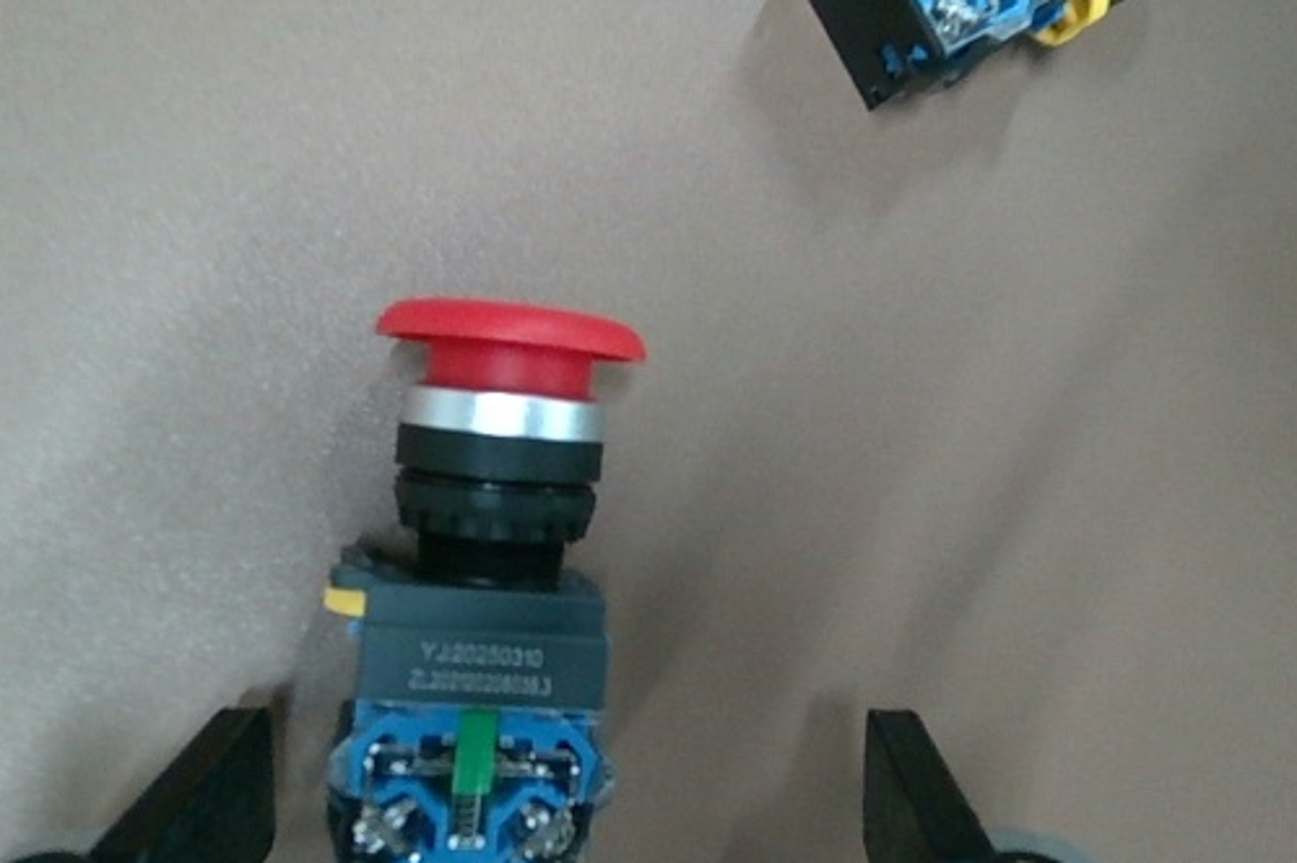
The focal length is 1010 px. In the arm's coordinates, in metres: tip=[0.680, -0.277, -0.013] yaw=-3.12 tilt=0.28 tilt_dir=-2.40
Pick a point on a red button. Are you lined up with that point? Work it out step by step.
Red button: pixel (474, 601)
Where the gripper would land: (571, 732)
Error right in the image ≈ -0.016 m
Error up in the image ≈ 0.024 m
Image right, in the arm's axes = (cos(yaw), sin(yaw)) = (cos(-3.12), sin(-3.12)) = (-1.000, -0.022)
Image up, in the arm's axes = (-sin(yaw), cos(yaw)) = (0.022, -1.000)
Move = error right × image right + error up × image up = -0.016 × (-1.000, -0.022) + 0.024 × (0.022, -1.000) = (0.017, -0.024) m
Target = tip + move = (0.680, -0.277) + (0.017, -0.024) = (0.697, -0.301) m
Length of the move = √(0.017² + (-0.024)²) = 0.029 m
Lined up (within 0.02 m)? 0.029 ≥ 0.02, so no
